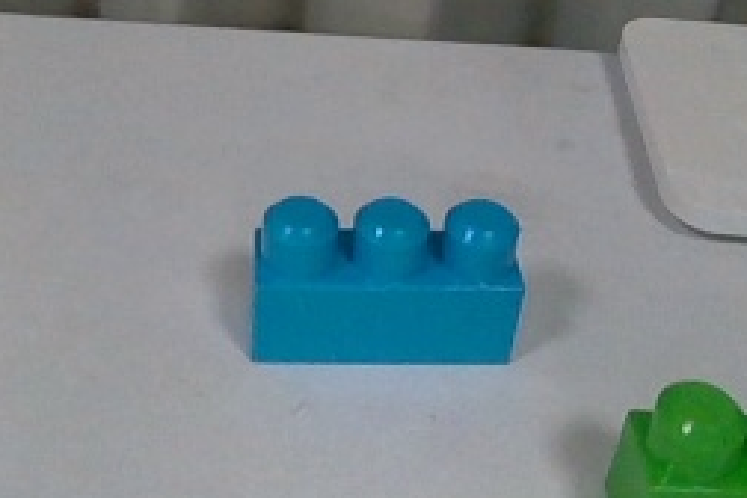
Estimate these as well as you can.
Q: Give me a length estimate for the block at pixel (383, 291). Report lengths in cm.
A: 9.5
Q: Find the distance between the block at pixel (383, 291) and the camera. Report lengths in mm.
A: 420
